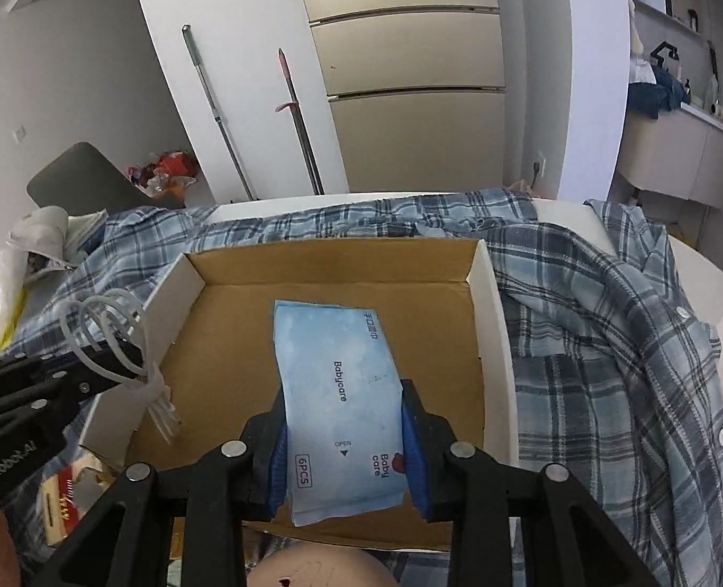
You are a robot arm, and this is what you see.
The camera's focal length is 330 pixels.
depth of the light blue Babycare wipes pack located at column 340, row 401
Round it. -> Looks like 10 cm.
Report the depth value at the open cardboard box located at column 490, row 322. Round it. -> The depth is 17 cm.
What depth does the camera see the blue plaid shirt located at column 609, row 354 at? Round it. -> Approximately 16 cm.
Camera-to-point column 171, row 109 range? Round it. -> Depth: 245 cm.
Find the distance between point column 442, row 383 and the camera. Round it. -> The depth is 18 cm.
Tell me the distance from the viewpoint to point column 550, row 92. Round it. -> It's about 88 cm away.
